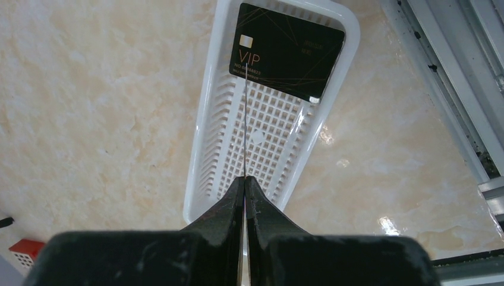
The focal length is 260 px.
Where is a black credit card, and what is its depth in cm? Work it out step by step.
Location: (287, 47)
Opposite edges: (273, 88), (293, 17)
Apparent size = √((293 − 273)² + (88 − 17)²) = 74 px
Physical size ≈ 5.8 cm
Depth = focal length × physical size ÷ apparent size = 260 × 5.8 ÷ 74 = 20.4 cm
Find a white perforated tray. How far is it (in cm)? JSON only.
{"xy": [286, 119], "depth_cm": 25.3}
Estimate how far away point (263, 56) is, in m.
0.216
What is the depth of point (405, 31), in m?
0.202
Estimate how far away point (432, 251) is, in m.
0.266
